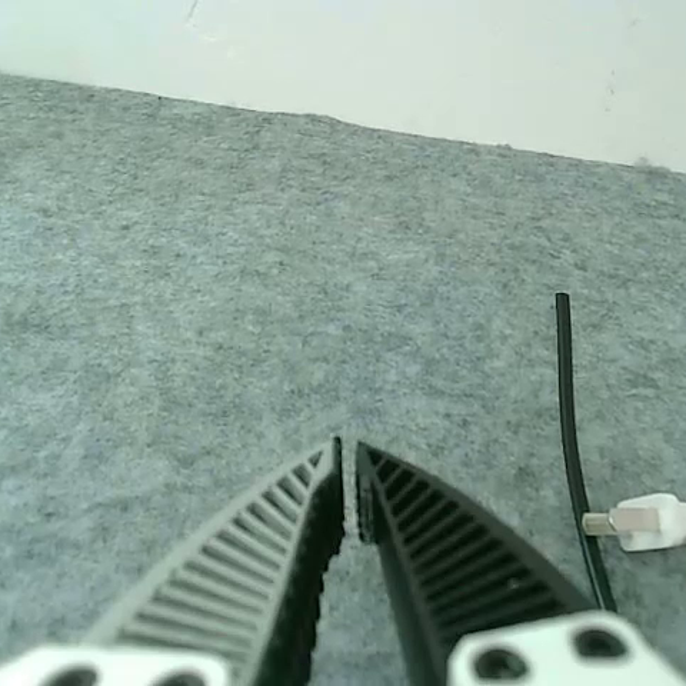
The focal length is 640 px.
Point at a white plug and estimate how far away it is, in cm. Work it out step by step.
Position in the image: (649, 522)
Edges: (665, 493), (674, 546)
Apparent span = sqrt((674 - 665)^2 + (546 - 493)^2) = 54 px
True span: about 1.5 cm
Distance = focal length * true span / apparent span = 640 * 1.5 / 54 = 17.8 cm
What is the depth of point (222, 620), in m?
0.080
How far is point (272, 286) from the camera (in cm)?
26.5
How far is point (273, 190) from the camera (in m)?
0.317
